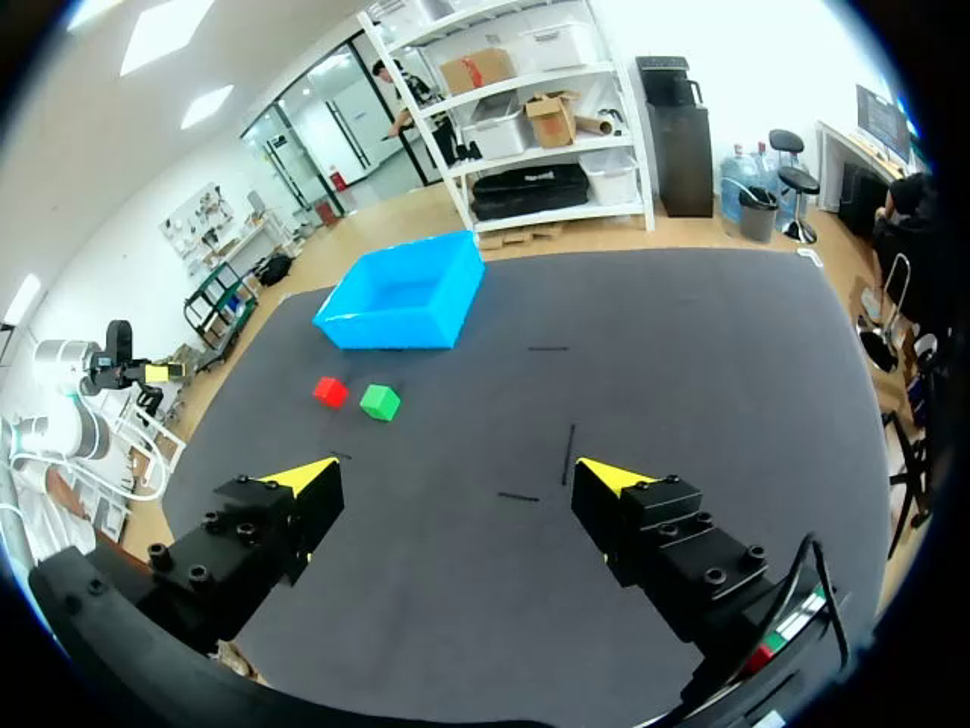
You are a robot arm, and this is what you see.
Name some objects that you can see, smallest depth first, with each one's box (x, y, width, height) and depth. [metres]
green cube: [361, 384, 39, 38]; 0.351 m
red cube: [314, 378, 35, 30]; 0.403 m
blue plastic bin: [314, 231, 171, 118]; 0.519 m
black cabinet: [647, 103, 67, 114]; 1.110 m
cardboard box: [526, 91, 53, 58]; 1.177 m
white metal shelf: [447, 132, 187, 45]; 1.264 m
clear plastic storage box: [579, 149, 59, 56]; 1.397 m
white metal shelf: [474, 197, 170, 35]; 1.601 m
black bag: [471, 164, 117, 56]; 1.757 m
black bag: [253, 253, 40, 34]; 3.403 m

